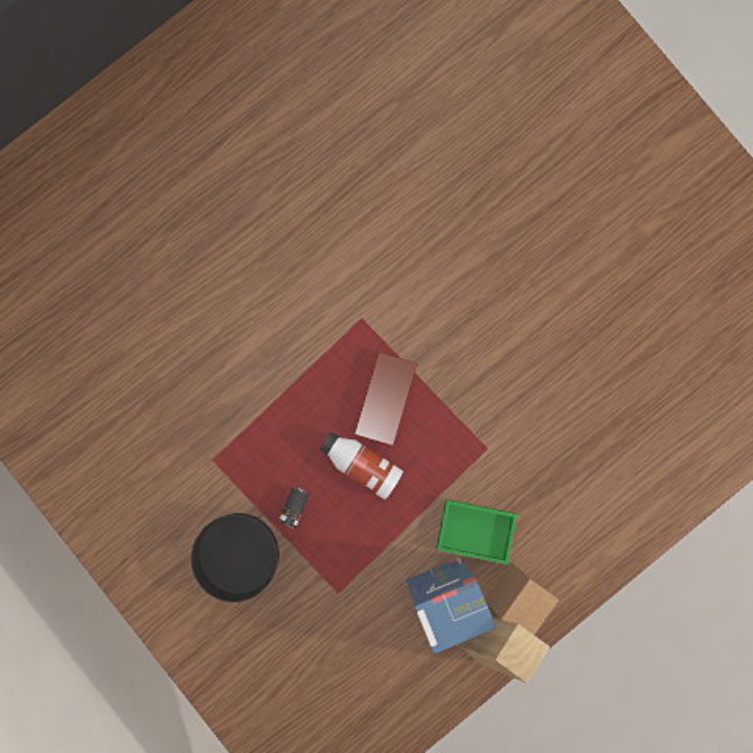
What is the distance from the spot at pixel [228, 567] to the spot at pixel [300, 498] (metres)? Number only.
0.140
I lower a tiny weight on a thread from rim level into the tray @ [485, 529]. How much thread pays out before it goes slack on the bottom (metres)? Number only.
0.016
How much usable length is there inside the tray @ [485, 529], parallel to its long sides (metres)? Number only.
0.088
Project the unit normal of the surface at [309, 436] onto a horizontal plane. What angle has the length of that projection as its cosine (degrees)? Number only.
90
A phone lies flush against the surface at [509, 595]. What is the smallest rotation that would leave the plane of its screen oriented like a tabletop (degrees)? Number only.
89
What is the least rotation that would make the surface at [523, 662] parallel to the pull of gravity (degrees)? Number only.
79
